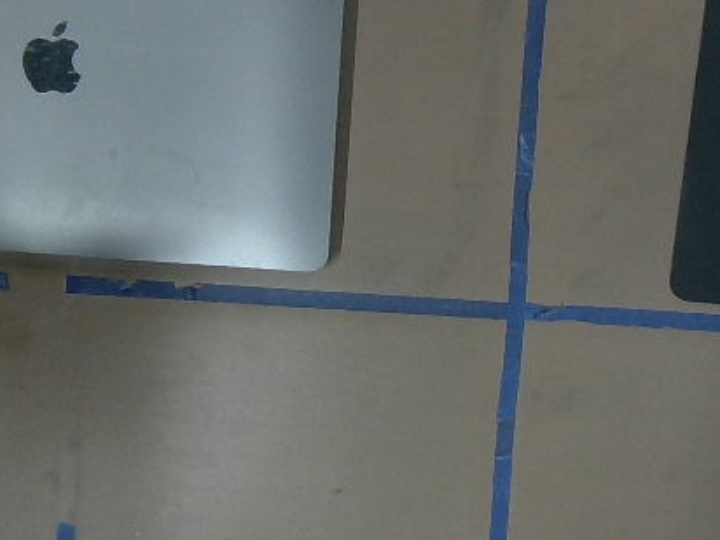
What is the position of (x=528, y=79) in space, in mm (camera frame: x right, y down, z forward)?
(92, -104, 437)

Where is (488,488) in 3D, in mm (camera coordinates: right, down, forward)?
(73, 125, 461)

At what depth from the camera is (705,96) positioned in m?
0.430

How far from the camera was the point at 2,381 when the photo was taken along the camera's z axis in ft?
1.561

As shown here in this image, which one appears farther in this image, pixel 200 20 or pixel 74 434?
pixel 74 434

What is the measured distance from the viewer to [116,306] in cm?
46.7

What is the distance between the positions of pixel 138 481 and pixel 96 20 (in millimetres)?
254

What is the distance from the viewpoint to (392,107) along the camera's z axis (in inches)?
17.47

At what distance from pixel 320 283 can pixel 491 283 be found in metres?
0.095

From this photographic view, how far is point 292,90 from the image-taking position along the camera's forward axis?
0.441 m

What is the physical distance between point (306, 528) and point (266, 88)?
24.8cm

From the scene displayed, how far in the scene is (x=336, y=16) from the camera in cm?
43.6

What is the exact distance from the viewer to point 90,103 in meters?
0.449

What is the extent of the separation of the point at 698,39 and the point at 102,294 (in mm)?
357

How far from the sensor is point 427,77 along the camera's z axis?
44.1 cm

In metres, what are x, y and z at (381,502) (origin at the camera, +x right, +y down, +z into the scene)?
(0.013, 0.133, 0.466)

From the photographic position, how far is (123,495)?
0.477m

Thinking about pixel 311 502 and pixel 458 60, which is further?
pixel 311 502

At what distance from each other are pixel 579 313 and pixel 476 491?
0.118 meters

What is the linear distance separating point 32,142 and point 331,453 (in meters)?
0.234
